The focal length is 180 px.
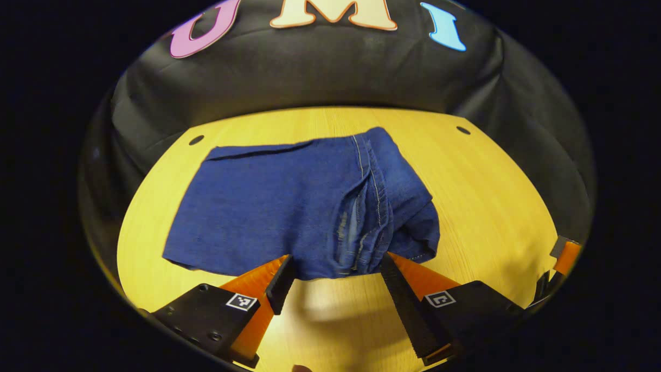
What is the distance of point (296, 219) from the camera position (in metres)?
0.185

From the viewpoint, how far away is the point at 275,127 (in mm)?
374

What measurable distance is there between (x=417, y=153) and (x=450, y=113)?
0.383 m

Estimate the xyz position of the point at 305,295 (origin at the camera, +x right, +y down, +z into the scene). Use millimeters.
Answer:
(-24, 114, 129)

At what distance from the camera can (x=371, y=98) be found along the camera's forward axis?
42.1 centimetres

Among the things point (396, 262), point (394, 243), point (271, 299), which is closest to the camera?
point (271, 299)

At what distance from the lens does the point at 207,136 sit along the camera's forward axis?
0.377 m

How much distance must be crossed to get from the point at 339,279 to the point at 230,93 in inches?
21.65

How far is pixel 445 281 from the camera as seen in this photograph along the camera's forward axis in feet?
0.231

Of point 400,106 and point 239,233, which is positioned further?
point 400,106

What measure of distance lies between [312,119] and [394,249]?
0.368m

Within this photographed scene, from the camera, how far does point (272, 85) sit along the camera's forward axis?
373 mm

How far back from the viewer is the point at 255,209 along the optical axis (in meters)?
0.196

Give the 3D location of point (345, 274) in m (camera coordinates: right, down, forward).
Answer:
(0.013, 0.090, 0.138)

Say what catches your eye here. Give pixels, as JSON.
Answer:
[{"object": "table", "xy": [493, 196]}, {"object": "folded jeans", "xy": [293, 202]}]

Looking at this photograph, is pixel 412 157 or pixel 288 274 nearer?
pixel 288 274

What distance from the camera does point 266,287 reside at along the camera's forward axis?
0.258ft

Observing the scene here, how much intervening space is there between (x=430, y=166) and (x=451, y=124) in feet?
0.972
